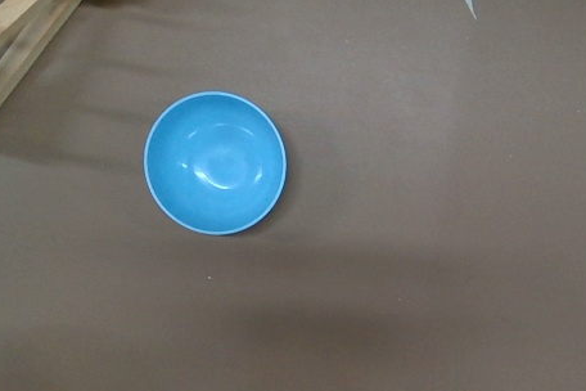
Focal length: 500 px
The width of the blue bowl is 134 millimetres.
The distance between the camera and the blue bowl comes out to 507 millimetres.
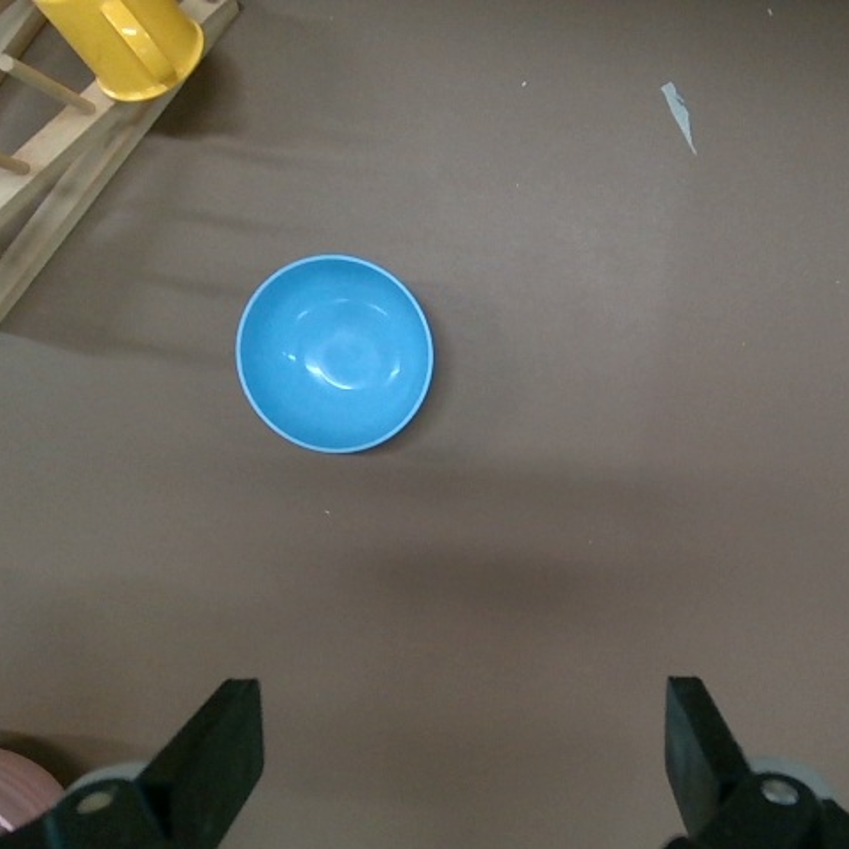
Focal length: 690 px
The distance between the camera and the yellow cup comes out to 396 millimetres.
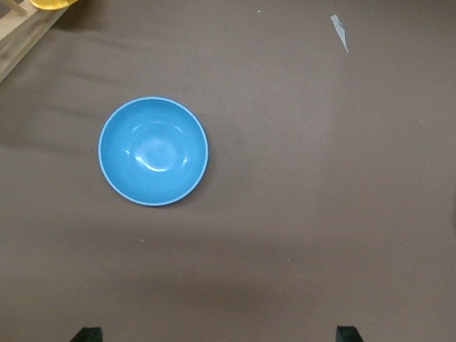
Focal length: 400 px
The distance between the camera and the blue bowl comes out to 527 millimetres.
